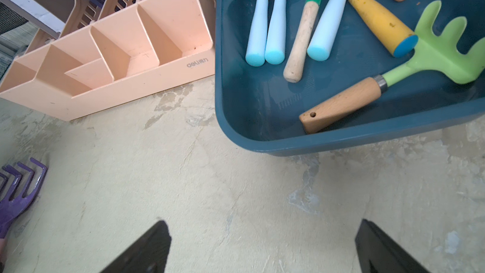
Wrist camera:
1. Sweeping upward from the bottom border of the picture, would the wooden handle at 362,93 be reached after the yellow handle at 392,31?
No
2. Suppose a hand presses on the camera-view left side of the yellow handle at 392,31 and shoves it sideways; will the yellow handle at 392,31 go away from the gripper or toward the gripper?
Away from the gripper
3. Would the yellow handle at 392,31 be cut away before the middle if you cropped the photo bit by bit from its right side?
Yes
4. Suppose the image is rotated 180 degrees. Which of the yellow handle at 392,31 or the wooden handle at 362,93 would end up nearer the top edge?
The wooden handle
